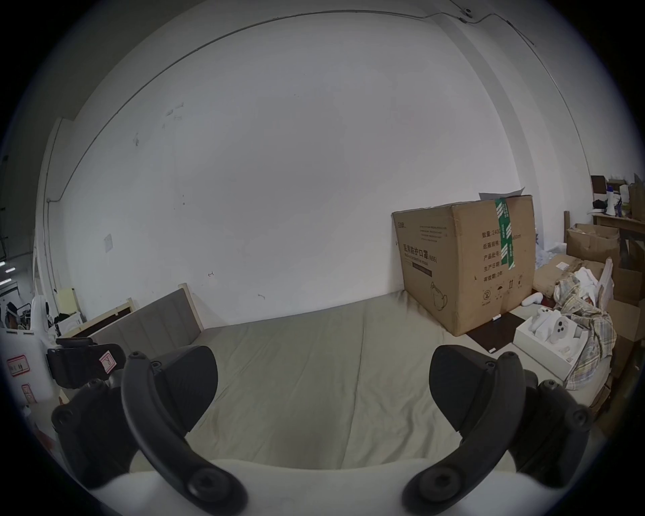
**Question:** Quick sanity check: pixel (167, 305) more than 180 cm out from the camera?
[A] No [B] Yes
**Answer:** [A]

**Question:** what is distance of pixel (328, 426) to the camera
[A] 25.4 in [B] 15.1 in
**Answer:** [B]

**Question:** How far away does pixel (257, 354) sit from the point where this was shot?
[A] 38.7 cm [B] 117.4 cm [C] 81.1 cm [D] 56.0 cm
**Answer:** [C]

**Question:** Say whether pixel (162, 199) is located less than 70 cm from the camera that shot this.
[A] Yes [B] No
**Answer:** [B]

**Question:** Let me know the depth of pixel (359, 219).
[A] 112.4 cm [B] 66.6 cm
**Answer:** [A]

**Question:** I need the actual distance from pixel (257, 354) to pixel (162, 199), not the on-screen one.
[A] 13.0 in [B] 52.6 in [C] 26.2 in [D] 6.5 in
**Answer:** [B]

